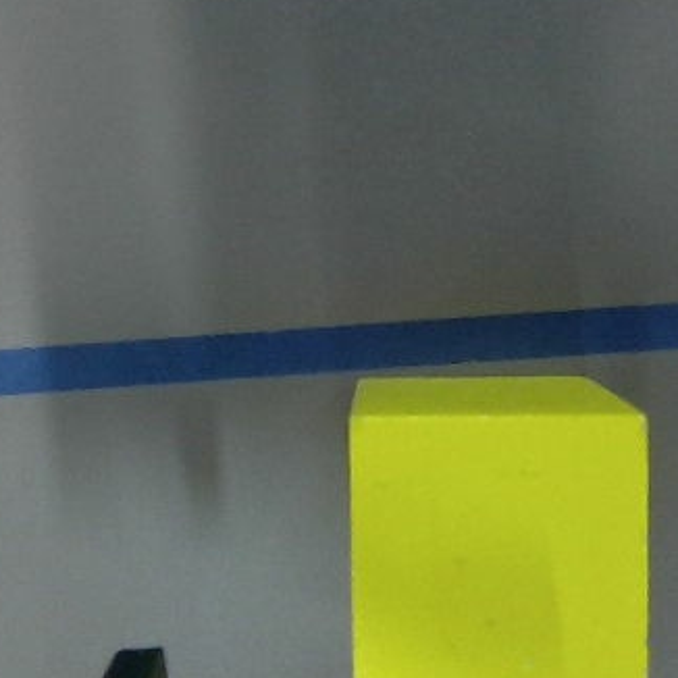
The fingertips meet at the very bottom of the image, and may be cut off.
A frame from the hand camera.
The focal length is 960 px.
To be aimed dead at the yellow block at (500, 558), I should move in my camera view up.
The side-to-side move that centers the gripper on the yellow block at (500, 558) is 9 mm right.
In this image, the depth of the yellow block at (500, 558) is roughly 161 mm.
